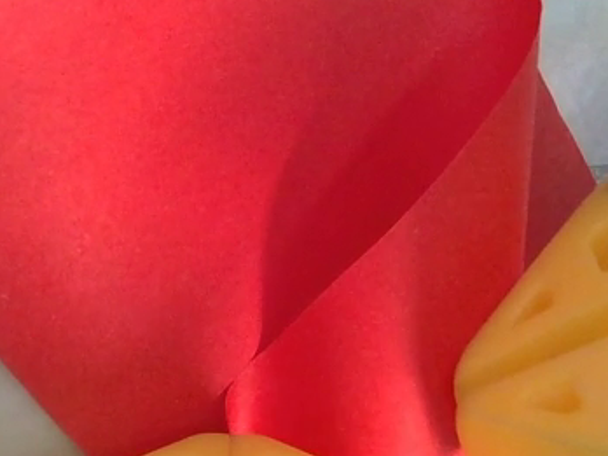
**Question:** The spot at (x=432, y=297) further away than the paper seen at (x=112, y=109)? Answer yes or no.
**Answer:** Yes

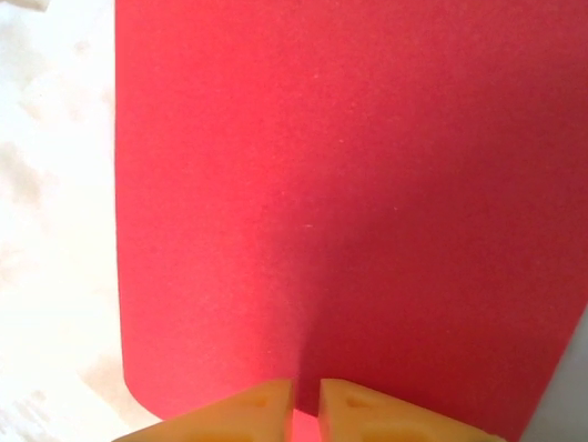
**Question:** The spot at (x=325, y=258) further away than the spot at (x=135, y=227)? Answer yes or no.
**Answer:** No

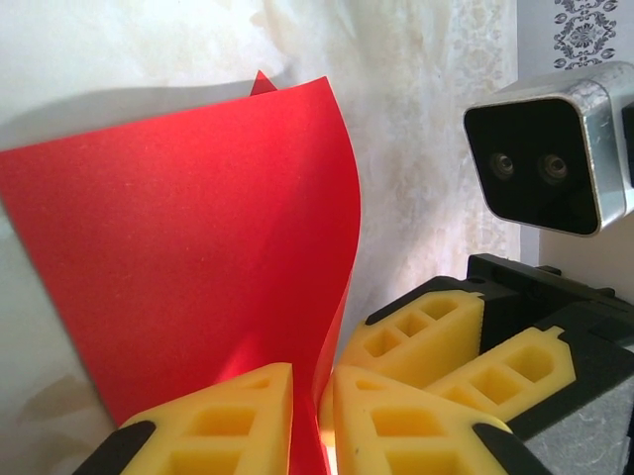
**Question:** The spot at (x=207, y=372) further away than the spot at (x=376, y=402)? Answer yes or no.
**Answer:** Yes

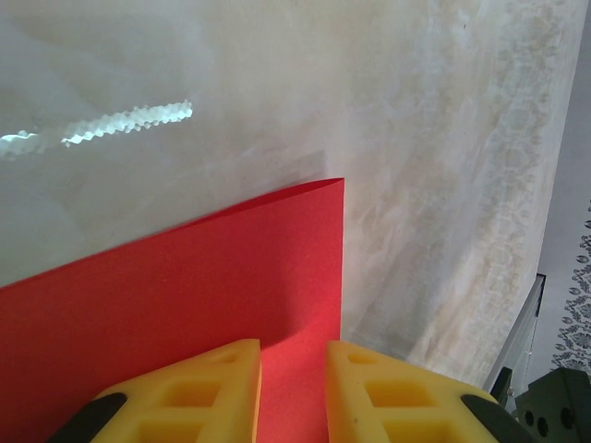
**Question:** The spot at (x=299, y=200) further away than the flat red paper seen at (x=185, y=277)? Answer yes or no.
**Answer:** Yes

